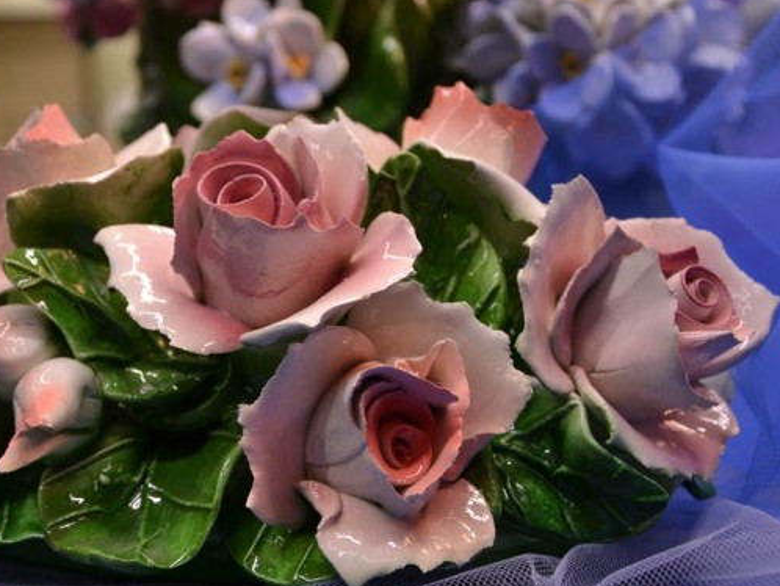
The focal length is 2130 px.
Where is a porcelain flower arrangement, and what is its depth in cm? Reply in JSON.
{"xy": [292, 354], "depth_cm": 56.6}
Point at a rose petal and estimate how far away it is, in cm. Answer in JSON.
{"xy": [556, 273], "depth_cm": 58.7}
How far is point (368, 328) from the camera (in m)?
0.59
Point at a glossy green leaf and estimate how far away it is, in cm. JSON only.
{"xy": [138, 499], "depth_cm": 60.5}
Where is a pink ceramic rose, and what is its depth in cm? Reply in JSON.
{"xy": [259, 242], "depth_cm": 56.7}
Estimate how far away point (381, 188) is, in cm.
62.8
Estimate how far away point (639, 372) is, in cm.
58.6
